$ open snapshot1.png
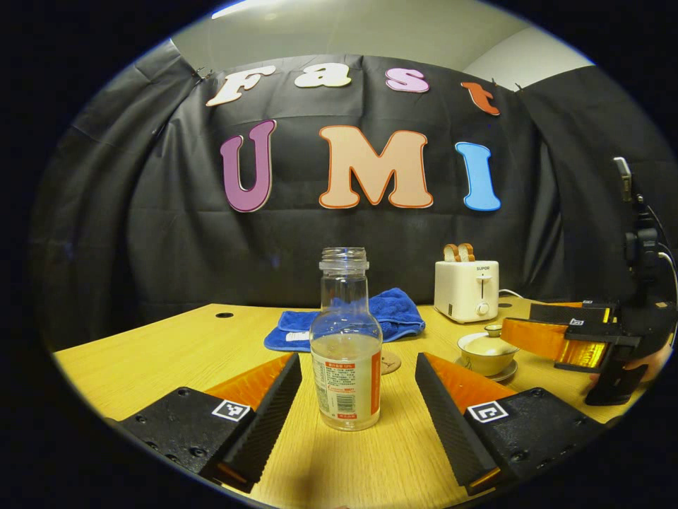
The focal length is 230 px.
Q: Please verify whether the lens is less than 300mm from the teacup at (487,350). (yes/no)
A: Yes.
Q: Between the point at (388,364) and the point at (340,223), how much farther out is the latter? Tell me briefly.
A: Looks like 369mm.
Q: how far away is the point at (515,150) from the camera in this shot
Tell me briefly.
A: Approximately 612mm.
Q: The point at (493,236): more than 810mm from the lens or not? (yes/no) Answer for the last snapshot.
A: No.
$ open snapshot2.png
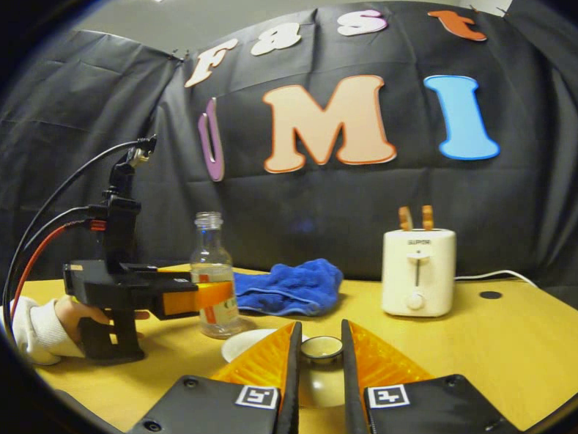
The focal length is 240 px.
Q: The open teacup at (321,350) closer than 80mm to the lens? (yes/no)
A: No.
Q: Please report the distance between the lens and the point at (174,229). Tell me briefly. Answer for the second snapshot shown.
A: Maybe 924mm.
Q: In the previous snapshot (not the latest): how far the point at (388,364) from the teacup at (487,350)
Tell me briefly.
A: Approximately 141mm.
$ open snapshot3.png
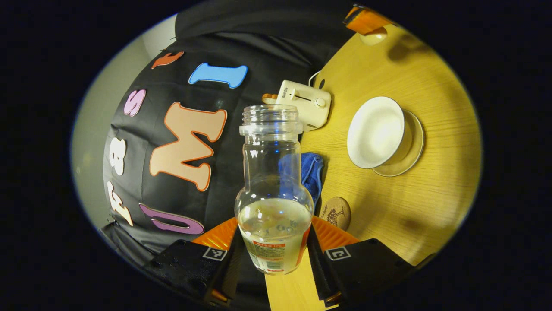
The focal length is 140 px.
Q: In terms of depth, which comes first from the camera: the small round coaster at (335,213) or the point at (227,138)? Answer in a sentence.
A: The small round coaster at (335,213) is nearer.
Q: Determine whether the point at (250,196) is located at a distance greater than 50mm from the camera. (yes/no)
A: Yes.
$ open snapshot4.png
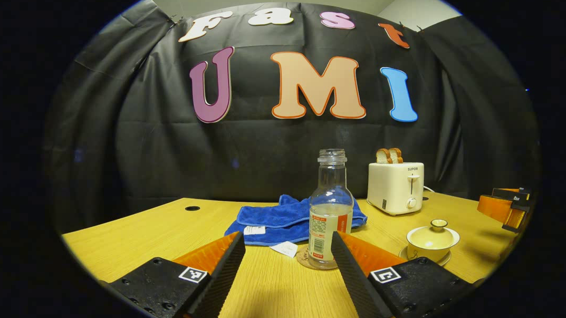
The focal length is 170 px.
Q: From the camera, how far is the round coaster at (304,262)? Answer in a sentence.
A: The round coaster at (304,262) sits about 210mm away.
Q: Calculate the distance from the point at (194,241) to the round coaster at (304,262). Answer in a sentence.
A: I'd say 219mm.
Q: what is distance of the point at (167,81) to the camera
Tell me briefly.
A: Roughly 581mm.
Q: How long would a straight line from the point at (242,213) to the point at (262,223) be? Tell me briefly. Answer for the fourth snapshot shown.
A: Somewhere around 83mm.
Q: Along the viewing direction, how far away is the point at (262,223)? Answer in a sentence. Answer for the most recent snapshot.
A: The point at (262,223) sits about 359mm away.
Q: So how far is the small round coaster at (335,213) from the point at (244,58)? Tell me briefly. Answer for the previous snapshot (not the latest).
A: Looks like 745mm.
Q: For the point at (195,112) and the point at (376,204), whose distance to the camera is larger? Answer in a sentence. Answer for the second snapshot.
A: I'd go with the point at (195,112).
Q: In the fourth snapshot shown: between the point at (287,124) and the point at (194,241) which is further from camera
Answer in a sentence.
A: I'd go with the point at (287,124).
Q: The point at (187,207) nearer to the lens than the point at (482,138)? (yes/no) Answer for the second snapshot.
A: No.
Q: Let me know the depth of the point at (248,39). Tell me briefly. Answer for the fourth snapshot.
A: Close to 553mm.
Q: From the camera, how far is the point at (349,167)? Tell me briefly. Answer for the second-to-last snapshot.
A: 220mm from the camera.
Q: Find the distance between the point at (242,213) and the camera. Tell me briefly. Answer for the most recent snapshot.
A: About 416mm from the camera.
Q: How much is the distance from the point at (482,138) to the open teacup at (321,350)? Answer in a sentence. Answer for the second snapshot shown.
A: It's about 677mm.
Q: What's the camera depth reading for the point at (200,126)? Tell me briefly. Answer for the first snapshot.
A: Roughly 657mm from the viewpoint.
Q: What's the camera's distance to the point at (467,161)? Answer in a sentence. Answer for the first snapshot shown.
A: The camera is 627mm from the point at (467,161).
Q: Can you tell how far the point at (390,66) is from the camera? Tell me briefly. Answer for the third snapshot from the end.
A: About 558mm from the camera.
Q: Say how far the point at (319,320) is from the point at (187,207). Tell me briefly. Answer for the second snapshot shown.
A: ~728mm
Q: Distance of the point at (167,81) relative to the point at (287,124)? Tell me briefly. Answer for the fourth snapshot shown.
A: Approximately 637mm.
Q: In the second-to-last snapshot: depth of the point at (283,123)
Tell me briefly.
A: Depth: 77mm.
